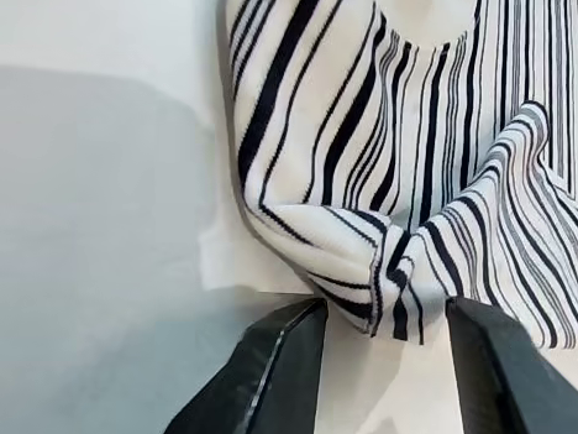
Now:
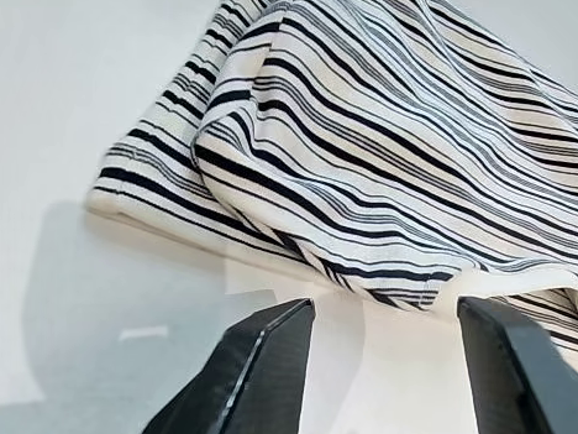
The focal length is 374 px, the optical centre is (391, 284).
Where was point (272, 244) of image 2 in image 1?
moved
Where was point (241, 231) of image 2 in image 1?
moved
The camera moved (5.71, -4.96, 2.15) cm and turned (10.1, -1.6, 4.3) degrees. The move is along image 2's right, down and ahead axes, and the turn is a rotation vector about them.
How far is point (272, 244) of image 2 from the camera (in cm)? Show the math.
Match in image 1: it moved, so can't triangulate
Depth by eye ≈ 14.8 cm
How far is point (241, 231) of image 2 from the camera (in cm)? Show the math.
Match in image 1: it moved, so can't triangulate
Depth by eye ≈ 14.3 cm
